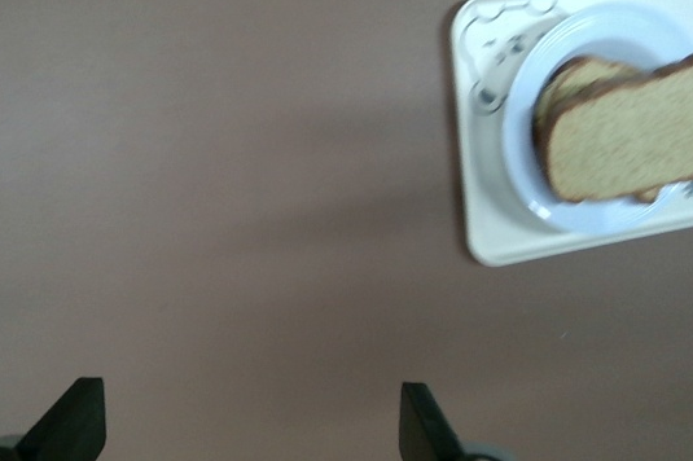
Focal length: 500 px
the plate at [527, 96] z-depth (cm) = 47
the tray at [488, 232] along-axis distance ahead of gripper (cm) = 36
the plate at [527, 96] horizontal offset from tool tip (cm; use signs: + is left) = -24
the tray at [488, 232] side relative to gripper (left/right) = right
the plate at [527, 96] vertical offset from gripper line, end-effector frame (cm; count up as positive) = +15
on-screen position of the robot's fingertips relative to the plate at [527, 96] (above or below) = below
